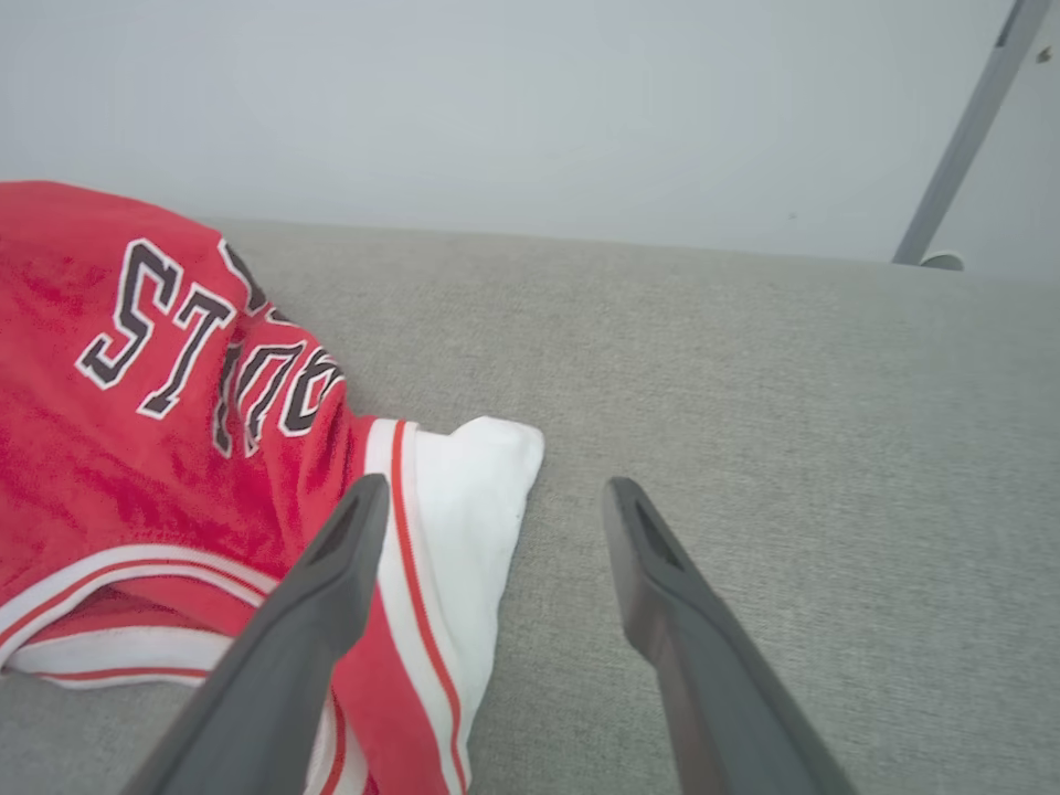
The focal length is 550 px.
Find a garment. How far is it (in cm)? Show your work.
Pixel: (102, 420)
Endpoints: (111, 685), (241, 262)
Size in the image = √((241 − 111)² + (685 − 262)²) = 443 px
Actual size ≈ 17.5 cm
Distance from the camera = focal length × actual size / size in the image = 550 × 17.5 / 443 = 21.7 cm
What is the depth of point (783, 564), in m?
0.20
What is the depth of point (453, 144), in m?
0.51
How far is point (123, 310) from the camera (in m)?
0.24
